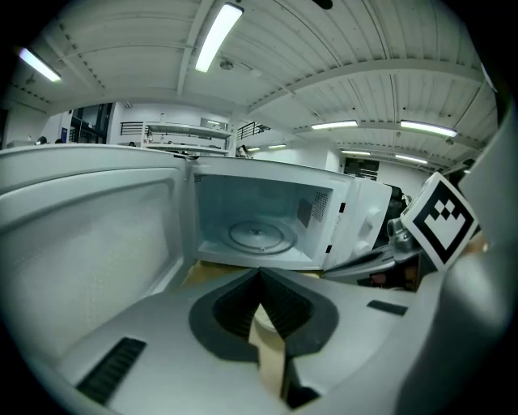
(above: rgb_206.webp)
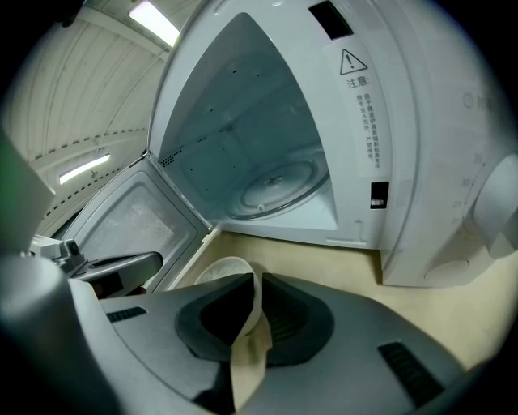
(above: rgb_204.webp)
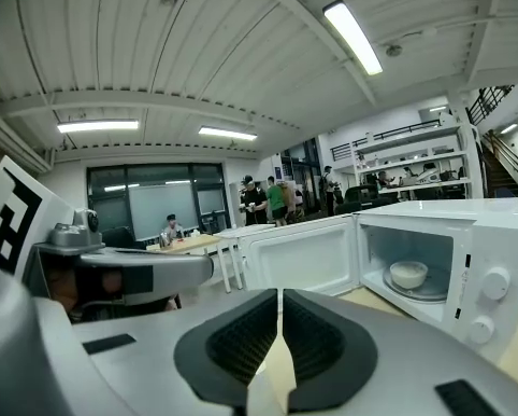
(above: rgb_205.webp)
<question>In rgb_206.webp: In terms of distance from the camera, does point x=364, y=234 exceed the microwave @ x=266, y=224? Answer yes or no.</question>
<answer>no</answer>
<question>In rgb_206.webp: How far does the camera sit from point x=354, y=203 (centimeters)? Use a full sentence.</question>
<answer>Looking through the camera, point x=354, y=203 is about 21.2 centimeters away.</answer>
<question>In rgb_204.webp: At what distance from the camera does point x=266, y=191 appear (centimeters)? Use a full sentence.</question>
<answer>Point x=266, y=191 sits 24.9 centimeters from the camera.</answer>
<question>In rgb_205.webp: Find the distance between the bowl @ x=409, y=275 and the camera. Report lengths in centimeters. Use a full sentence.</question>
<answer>The distance from the camera to the bowl @ x=409, y=275 is 28.7 centimeters.</answer>
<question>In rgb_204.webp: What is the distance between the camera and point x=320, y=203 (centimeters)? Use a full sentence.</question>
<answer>The camera sees point x=320, y=203 at a depth of 14.3 centimeters.</answer>
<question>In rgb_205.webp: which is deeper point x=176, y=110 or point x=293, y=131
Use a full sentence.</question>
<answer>Comparing point x=293, y=131 and point x=176, y=110, the more distant object is point x=293, y=131.</answer>
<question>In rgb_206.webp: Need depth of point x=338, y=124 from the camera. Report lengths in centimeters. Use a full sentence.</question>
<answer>The estimated depth of point x=338, y=124 from the camera is 240.8 centimeters.</answer>
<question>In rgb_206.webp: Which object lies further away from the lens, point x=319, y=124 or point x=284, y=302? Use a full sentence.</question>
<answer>From the camera's viewpoint, the farther of point x=319, y=124 and point x=284, y=302 is point x=319, y=124.</answer>
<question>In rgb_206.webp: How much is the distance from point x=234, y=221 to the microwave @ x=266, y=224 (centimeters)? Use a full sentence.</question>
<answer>The 3D distance between point x=234, y=221 and the microwave @ x=266, y=224 comes to 12.2 centimeters.</answer>
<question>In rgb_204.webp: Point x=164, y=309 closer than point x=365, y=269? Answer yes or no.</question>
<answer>yes</answer>
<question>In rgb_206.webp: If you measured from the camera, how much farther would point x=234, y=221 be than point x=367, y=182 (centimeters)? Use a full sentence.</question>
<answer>Relative to point x=367, y=182, point x=234, y=221 is further back by 25.3 centimeters.</answer>
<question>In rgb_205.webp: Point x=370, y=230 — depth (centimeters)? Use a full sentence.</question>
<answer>The camera sees point x=370, y=230 at a depth of 44.1 centimeters.</answer>
